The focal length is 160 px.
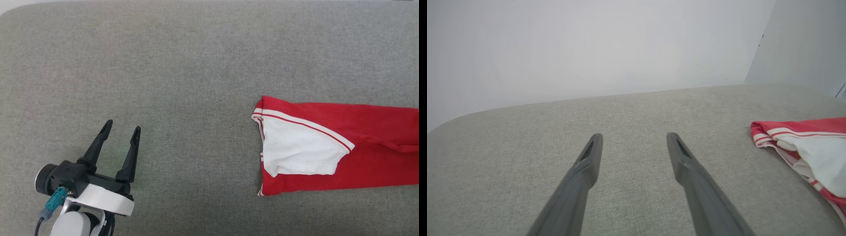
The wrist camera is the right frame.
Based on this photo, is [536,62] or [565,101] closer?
[565,101]

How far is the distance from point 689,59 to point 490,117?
0.610 meters

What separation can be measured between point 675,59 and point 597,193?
1.717ft

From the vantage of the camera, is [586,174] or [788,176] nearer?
[586,174]

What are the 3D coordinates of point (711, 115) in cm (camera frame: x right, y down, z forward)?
(14.8, 0.8, 31.3)

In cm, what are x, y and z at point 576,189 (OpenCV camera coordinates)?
(-2.5, 3.2, 6.6)

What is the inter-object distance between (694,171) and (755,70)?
837 millimetres

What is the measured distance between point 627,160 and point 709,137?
13.9cm

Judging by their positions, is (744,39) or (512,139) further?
(744,39)

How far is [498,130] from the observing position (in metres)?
0.296

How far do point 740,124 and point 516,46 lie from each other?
0.576 meters

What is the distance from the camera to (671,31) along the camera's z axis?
527 mm

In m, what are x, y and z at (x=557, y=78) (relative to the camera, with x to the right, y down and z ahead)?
(-0.246, -0.107, 0.509)

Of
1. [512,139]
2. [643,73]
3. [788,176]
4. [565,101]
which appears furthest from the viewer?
[643,73]

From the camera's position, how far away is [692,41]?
56.3 cm

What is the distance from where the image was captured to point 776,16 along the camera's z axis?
592 millimetres

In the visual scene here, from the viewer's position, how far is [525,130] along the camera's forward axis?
0.958ft

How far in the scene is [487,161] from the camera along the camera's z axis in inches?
9.13

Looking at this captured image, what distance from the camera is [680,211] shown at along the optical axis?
0.564 feet

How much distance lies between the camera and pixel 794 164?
0.213 m

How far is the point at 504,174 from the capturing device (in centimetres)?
21.1

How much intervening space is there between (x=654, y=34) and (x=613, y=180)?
1.541 ft

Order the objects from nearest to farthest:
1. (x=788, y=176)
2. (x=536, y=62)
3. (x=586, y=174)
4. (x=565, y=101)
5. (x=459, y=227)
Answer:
(x=586, y=174), (x=459, y=227), (x=788, y=176), (x=565, y=101), (x=536, y=62)
